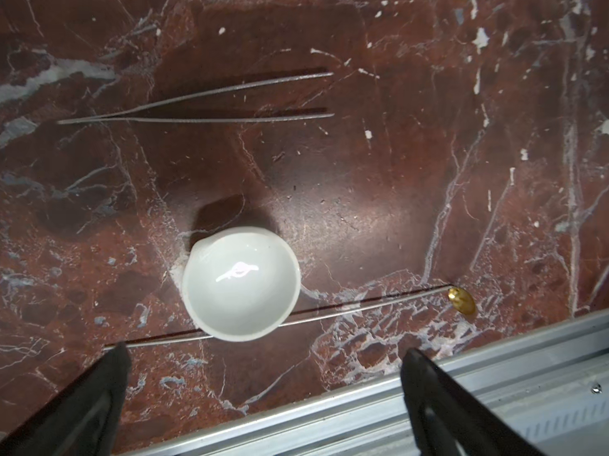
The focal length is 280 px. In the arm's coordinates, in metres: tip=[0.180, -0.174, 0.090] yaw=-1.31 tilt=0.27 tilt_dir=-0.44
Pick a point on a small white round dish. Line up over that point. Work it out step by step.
Small white round dish: pixel (241, 280)
Spot straight below the gripper: (239, 268)
Offset right in the picture ≈ 0.001 m
Offset up in the picture ≈ -0.009 m
Picture right, in the arm's axes = (cos(yaw), sin(yaw)) = (cos(-1.31), sin(-1.31)) = (0.258, -0.966)
Picture up, in the arm's axes = (-sin(yaw), cos(yaw)) = (0.966, 0.258)
Move = offset right * picture right + offset up * picture up = 0.001 * (0.258, -0.966) + (-0.009) * (0.966, 0.258) = (-0.008, -0.003) m
Goal = tip + move = (0.180, -0.174) + (-0.008, -0.003) = (0.172, -0.177) m
Length of the move = sqrt((-0.008)^2 + (-0.003)^2) = 0.009 m
Lined up before moving (within 0.02 m)? 0.009 < 0.02, so yes
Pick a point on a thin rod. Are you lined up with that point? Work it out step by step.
Thin rod: pixel (324, 74)
Spot straight below the gripper: (239, 268)
Offset right in the picture ≈ 0.049 m
Offset up in the picture ≈ 0.098 m
Picture right, in the arm's axes = (cos(yaw), sin(yaw)) = (cos(-1.31), sin(-1.31)) = (0.258, -0.966)
Picture up, in the arm's axes = (-sin(yaw), cos(yaw)) = (0.966, 0.258)
Move = offset right * picture right + offset up * picture up = 0.049 * (0.258, -0.966) + 0.098 * (0.966, 0.258) = (0.107, -0.022) m
Goal = tip + move = (0.180, -0.174) + (0.107, -0.022) = (0.287, -0.196) m
Length of the move = sqrt(0.107^2 + (-0.022)^2) = 0.109 m
Lined up (within 0.02 m)? 0.109 >= 0.02, so no
